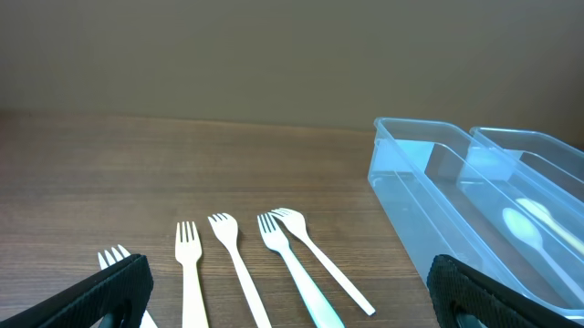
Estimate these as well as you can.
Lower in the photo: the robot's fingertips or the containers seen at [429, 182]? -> the robot's fingertips
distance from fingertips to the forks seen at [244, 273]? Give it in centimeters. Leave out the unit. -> 21.6
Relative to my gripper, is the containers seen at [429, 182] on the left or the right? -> right
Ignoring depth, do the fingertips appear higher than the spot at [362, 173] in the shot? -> no
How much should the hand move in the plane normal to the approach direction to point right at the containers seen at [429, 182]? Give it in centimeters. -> right: 13.7; down: 7.4
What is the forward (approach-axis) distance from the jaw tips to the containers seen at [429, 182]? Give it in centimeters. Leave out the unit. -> 18.8
